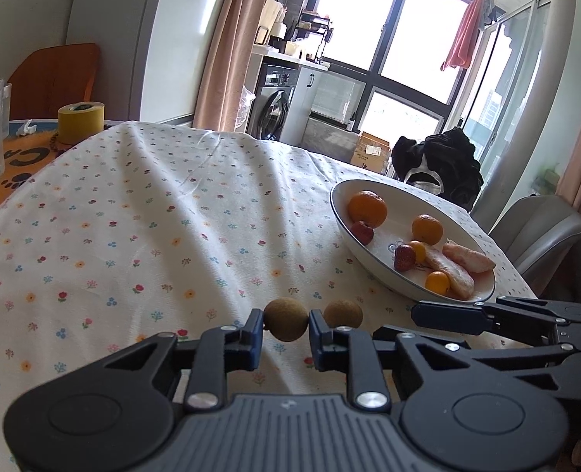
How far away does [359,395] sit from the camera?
0.060 m

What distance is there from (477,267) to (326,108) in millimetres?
2817

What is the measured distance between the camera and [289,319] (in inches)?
5.62

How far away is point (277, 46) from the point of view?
1719mm

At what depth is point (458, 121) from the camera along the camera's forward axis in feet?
7.176

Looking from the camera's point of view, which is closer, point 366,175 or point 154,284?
point 154,284

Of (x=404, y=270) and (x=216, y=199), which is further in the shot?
(x=216, y=199)

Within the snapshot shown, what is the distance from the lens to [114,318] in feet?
0.498

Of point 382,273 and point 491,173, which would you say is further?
point 491,173

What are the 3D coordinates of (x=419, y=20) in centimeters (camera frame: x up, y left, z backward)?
(203.7, -121.2, -193.7)

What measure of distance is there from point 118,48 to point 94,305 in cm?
95.9

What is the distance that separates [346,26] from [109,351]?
310.4 centimetres

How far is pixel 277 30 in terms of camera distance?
5.693 ft

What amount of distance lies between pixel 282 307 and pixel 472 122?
2361 millimetres

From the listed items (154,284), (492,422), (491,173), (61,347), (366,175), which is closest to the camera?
(492,422)

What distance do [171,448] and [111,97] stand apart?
1062 mm

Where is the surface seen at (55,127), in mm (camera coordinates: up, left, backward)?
(202, 423, -364)

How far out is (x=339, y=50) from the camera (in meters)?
2.419

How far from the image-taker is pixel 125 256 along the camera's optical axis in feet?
0.638

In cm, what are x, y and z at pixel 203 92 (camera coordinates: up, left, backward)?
(59.7, 35.4, -104.9)

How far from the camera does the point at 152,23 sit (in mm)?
626

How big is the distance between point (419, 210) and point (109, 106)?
0.988m

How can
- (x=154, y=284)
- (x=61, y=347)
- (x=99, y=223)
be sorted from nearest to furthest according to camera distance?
(x=61, y=347) < (x=154, y=284) < (x=99, y=223)
